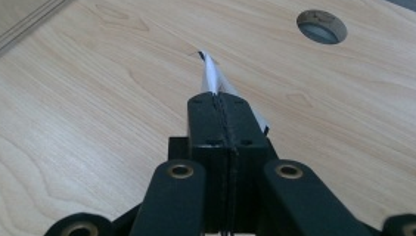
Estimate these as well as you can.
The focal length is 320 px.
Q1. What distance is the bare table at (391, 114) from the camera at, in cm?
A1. 26.8 cm

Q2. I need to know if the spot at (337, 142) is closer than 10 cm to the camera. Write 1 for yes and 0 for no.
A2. 0

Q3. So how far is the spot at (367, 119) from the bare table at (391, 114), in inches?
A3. 0.9 in

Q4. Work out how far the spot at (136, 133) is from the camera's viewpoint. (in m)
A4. 0.230 m

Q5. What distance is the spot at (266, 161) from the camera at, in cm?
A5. 8.0 cm

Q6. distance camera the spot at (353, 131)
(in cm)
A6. 25.4 cm

